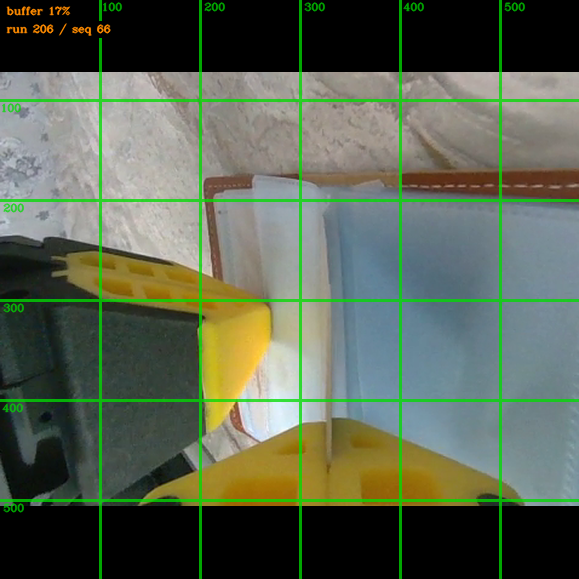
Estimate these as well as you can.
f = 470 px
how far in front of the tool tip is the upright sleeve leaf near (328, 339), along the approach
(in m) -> Approximately 0.037 meters
